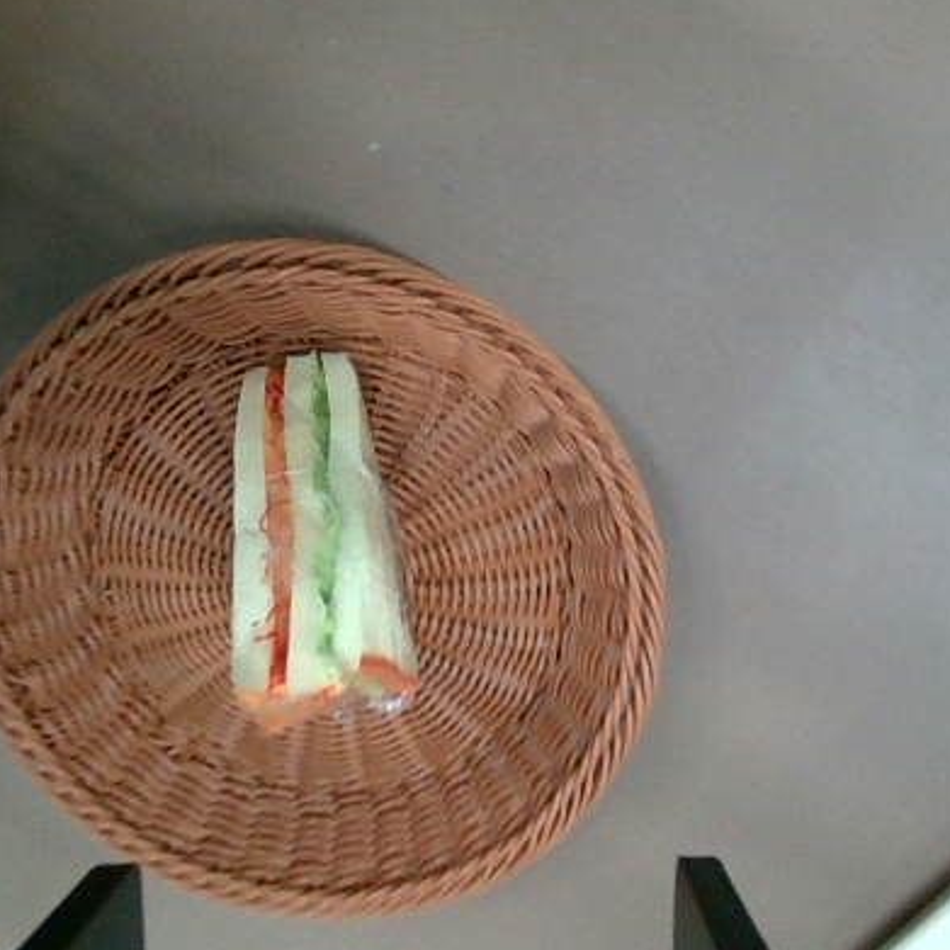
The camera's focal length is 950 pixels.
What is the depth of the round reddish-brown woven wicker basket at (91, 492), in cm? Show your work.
True size ~ 28.8 cm
Edges: (53, 325), (561, 834)
Size in pixels = sqrt((561 - 53)**2 + (834 - 325)**2) = 719 px
Distance from the camera = focal length * true size / size in pixels = 950 * 28.8 / 719 = 38.1 cm
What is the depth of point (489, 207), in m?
0.390
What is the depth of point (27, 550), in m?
0.395
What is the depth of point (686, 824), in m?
0.467
